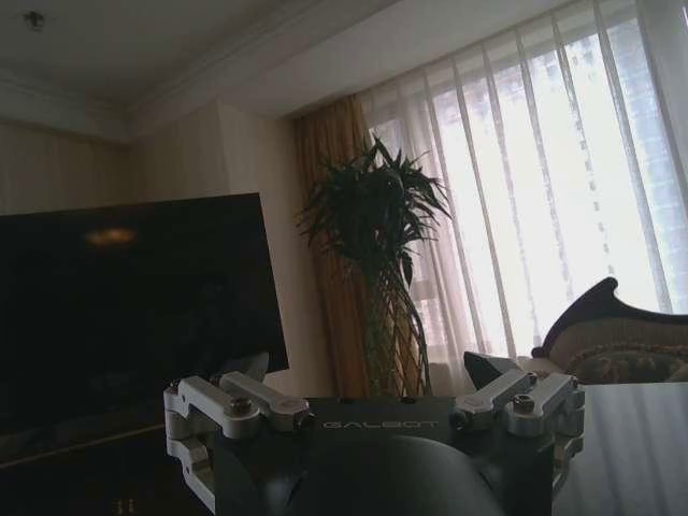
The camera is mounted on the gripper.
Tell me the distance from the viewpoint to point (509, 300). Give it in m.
2.41
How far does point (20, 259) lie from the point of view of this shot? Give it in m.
1.85
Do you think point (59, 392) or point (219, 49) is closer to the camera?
point (59, 392)
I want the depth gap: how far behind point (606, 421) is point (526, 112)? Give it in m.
1.80
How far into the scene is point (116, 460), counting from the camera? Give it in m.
1.74
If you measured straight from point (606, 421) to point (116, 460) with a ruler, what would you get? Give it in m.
1.86
